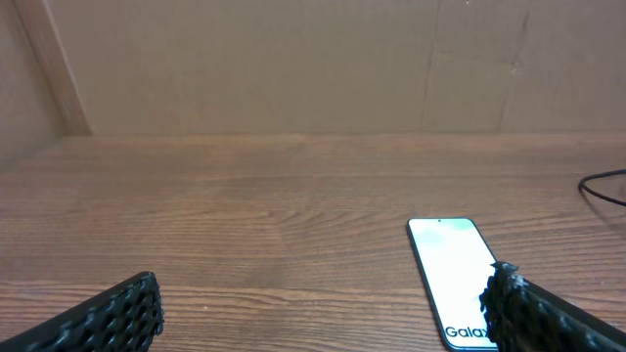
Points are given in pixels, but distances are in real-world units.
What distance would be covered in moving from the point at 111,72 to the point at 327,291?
56.7 cm

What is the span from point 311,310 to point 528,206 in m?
0.307

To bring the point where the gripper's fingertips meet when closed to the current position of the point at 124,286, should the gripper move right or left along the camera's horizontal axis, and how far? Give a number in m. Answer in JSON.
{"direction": "left", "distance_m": 0.042}

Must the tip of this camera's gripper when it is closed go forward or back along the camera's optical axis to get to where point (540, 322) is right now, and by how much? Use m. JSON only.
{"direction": "back", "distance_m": 0.020}

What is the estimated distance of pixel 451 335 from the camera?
24.8 centimetres

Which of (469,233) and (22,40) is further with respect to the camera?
(22,40)

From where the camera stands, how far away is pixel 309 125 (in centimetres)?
61.5

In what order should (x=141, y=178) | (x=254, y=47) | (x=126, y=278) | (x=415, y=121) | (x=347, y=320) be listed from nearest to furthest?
1. (x=347, y=320)
2. (x=126, y=278)
3. (x=141, y=178)
4. (x=254, y=47)
5. (x=415, y=121)

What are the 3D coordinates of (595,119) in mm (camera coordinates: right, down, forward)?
(521, -105, 582)

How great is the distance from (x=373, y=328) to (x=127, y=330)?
233 mm

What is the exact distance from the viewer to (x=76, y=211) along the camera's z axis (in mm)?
424

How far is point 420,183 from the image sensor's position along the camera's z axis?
0.452 meters

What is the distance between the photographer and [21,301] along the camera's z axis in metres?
0.299

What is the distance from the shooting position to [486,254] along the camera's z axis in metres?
0.317

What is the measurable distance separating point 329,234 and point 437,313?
14.2 centimetres

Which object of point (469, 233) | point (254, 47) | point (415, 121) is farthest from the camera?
point (415, 121)

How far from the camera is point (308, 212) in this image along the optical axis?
1.326 feet

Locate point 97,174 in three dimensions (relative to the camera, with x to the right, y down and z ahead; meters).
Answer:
(-0.351, -0.003, 0.511)

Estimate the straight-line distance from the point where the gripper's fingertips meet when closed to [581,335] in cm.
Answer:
6.4

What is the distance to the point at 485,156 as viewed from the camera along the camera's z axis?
0.514 meters

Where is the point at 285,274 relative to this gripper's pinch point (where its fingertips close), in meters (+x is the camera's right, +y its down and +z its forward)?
(-0.028, 0.064, 0.221)

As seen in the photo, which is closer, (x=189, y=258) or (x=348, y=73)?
(x=189, y=258)

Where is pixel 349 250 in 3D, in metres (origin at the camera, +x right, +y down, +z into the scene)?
(0.038, 0.080, 0.342)

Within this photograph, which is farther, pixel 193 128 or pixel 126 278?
pixel 193 128

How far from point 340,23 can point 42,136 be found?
60.8 centimetres

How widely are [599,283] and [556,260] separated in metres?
0.035

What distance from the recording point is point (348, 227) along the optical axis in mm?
376
